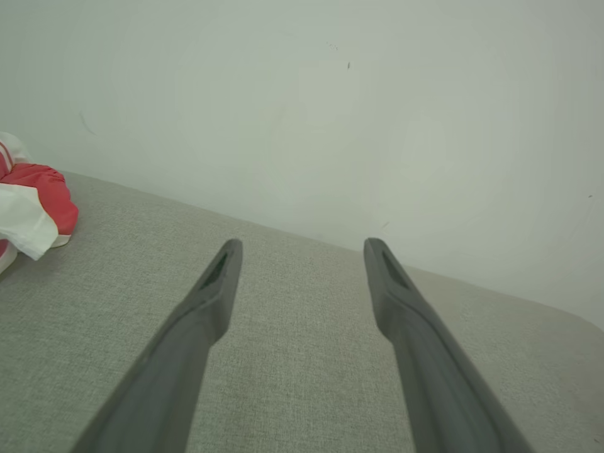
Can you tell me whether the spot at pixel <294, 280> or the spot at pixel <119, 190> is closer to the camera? spot at pixel <294, 280>
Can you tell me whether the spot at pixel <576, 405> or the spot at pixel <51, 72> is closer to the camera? spot at pixel <576, 405>
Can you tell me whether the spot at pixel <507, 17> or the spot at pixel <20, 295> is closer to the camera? spot at pixel <20, 295>
